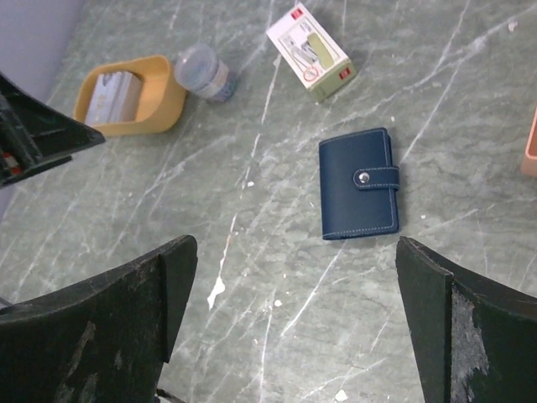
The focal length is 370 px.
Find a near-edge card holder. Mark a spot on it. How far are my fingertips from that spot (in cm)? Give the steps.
Where the fingertips would meet: pixel (295, 245), depth ≈ 14.9 cm
Near-edge card holder: pixel (358, 170), depth ≈ 35.4 cm
Ahead = object depth - fingertip depth = 35.4 - 14.9 = 20.5 cm
Right of the fingertips ≈ 5.4 cm
Down from the fingertips ≈ -4.8 cm
Straight-line distance = √(ahead² + right² + down²) = √(20.5² + 5.4² + (-4.8)²) = 21.7 cm
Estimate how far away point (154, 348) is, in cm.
11.2
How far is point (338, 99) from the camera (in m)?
0.411
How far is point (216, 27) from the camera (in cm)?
52.9
